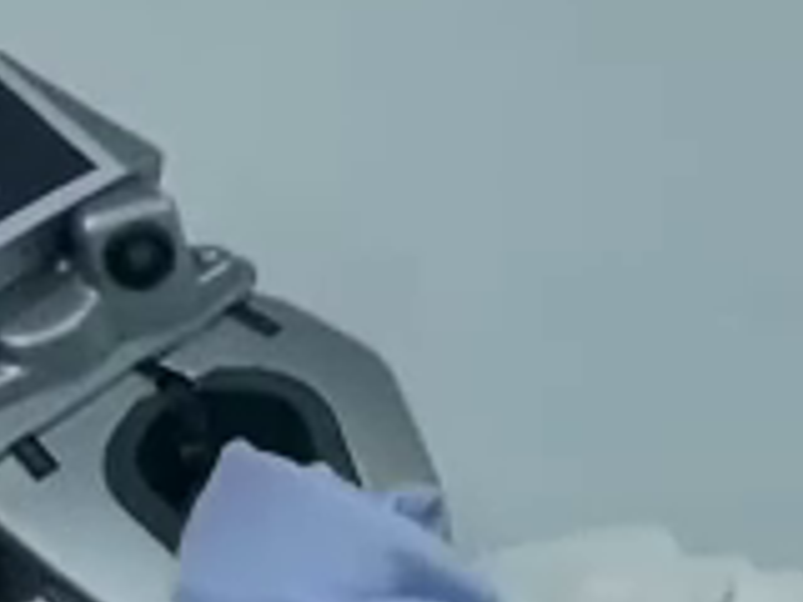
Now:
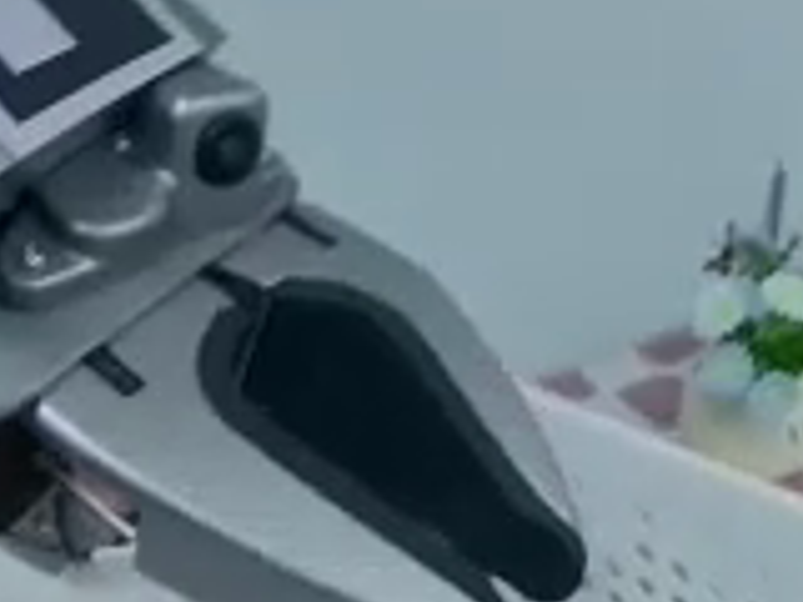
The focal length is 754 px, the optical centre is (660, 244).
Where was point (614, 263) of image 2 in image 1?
out of view
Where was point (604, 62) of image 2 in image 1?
out of view
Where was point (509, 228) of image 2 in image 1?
[724, 535]
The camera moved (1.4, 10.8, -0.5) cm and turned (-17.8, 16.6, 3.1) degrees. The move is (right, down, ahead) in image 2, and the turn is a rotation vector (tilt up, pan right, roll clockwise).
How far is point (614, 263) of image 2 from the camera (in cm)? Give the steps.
Match in image 1: out of view, so can't triangulate
Estimated depth ≈ 124.6 cm
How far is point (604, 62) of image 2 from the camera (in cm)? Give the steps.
Match in image 1: out of view, so can't triangulate
Estimated depth ≈ 114.1 cm
